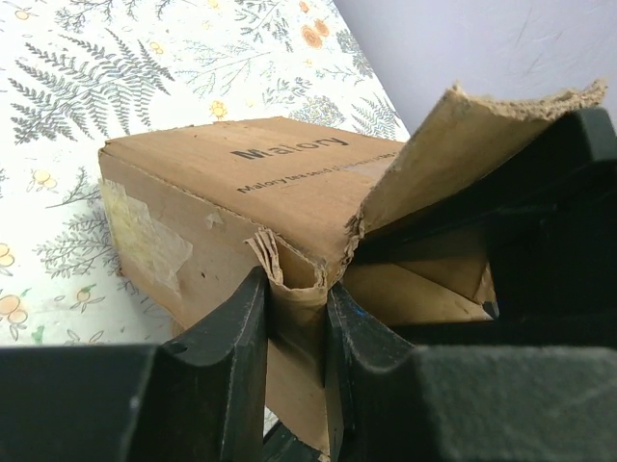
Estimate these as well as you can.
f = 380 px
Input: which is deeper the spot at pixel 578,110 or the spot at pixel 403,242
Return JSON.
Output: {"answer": "spot at pixel 403,242"}
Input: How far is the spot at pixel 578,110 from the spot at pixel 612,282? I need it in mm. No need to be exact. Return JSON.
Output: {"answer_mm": 57}
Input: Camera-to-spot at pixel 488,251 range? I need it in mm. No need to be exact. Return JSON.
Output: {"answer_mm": 185}
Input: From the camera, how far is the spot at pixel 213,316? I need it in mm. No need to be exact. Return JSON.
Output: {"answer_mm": 97}
